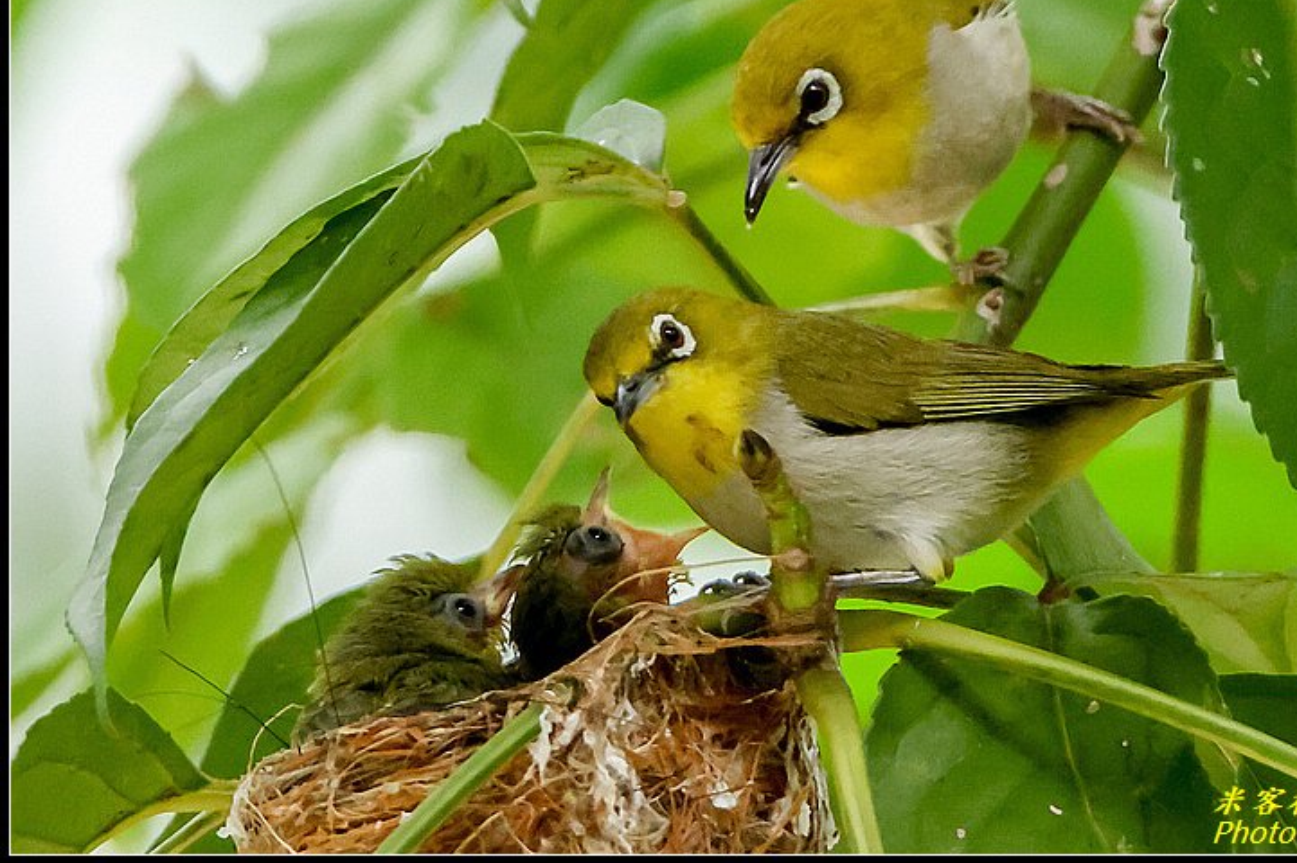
Query: Judging by the image, how wide do you think the yellow-green bird at (860, 423) is in centimetres? Round it. Write numbers in words.
Result: Four centimetres
Query: What is the real-world size of the yellow-green bird at (860, 423) at its longest in centimetres? Round it. Write numbers in words.
Result: Twelve centimetres
Query: Guess the length of the nest at (583, 763). [centimetres] Round it. Write numbers in words.
Result: Nine centimetres
Query: Of the green branch at (1105, 691) and the yellow-green bird at (860, 423), which has the smaller depth?
Result: The green branch
